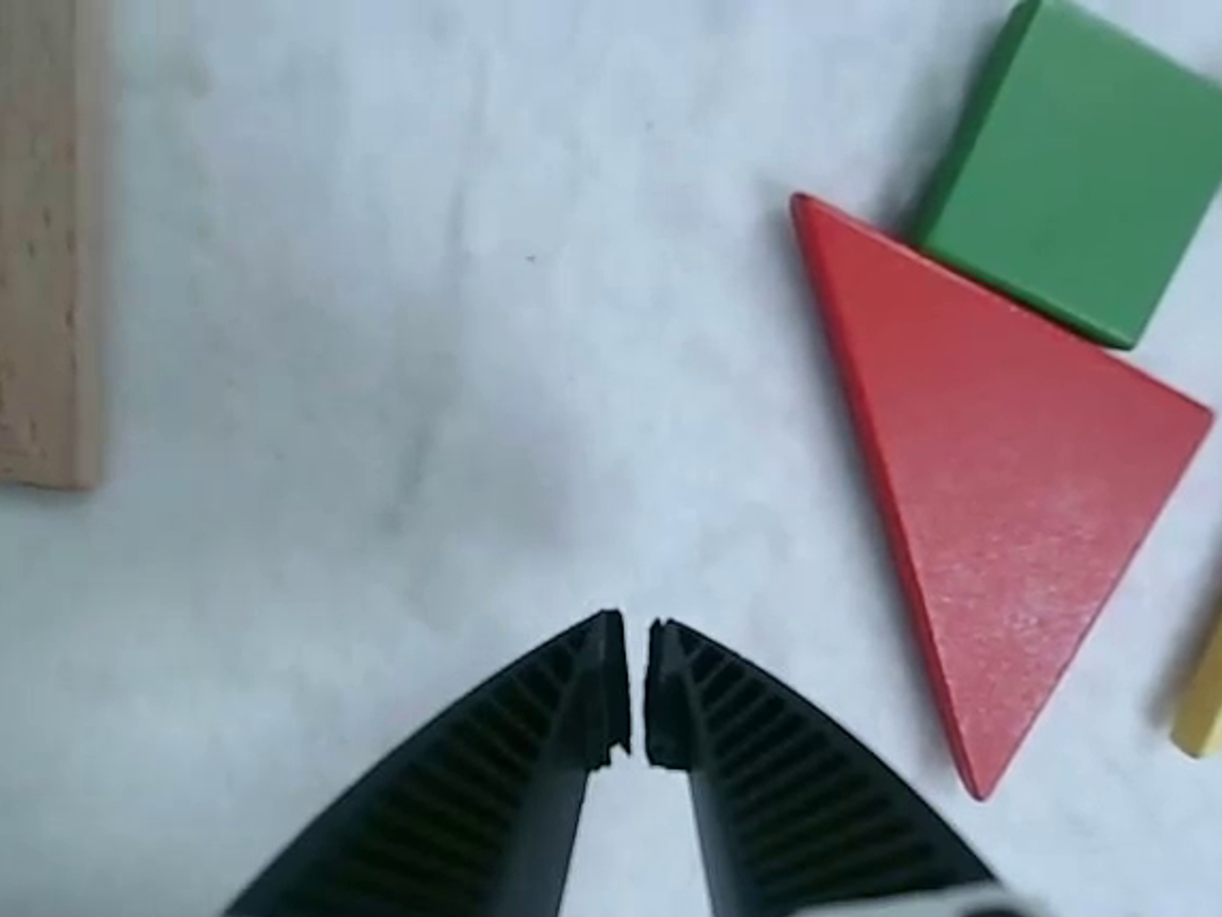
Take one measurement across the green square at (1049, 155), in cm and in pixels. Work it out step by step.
True size ≈ 3.5 cm
Endpoints: (967, 111), (1193, 232)
Apparent size = √((1193 - 967)² + (232 - 111)²) = 256 px
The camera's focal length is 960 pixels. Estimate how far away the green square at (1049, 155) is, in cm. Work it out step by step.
Distance = focal length × true size / apparent size = 960 × 3.5 / 256 = 13.1 cm
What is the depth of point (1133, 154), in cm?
13.0
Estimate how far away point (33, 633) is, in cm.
14.2
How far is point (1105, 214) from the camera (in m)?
0.131
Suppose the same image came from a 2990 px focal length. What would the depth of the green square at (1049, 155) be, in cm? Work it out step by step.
Distance = focal length × true size / apparent size = 2990 × 3.5 / 256 = 40.9 cm
